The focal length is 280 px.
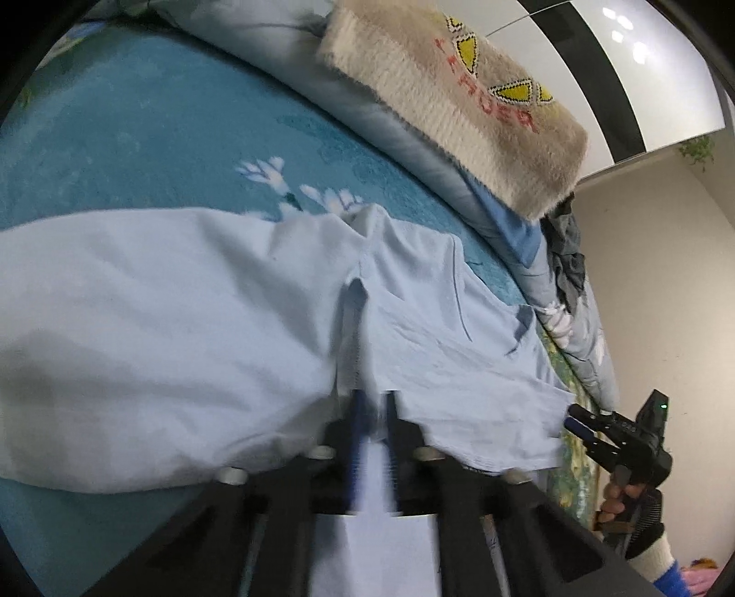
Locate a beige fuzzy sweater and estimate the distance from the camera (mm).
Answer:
(459, 101), 197 mm

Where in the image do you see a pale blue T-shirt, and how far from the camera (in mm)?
(193, 331), 97 mm

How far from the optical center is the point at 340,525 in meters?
0.108

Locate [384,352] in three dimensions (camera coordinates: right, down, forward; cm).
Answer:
(0.8, 1.7, 15.0)

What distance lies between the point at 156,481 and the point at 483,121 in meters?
0.358

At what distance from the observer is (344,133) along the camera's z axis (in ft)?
0.647

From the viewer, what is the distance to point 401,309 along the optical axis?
0.551 ft

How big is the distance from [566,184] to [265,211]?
0.310 meters

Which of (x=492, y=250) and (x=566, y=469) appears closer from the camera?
(x=492, y=250)

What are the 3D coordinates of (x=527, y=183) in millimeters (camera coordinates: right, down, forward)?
(172, -150, 247)

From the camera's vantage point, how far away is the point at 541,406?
0.266 meters

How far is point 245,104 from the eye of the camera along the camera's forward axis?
13.8 cm

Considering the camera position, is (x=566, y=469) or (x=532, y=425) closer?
(x=532, y=425)

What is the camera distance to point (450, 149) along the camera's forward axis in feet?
0.709

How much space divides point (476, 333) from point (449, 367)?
64 mm

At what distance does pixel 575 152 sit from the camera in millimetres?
218

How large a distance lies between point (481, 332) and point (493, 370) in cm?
3.8

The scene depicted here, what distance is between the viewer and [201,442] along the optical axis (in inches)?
3.44

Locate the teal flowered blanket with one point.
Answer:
(137, 137)

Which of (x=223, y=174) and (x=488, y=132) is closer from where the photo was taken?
(x=223, y=174)
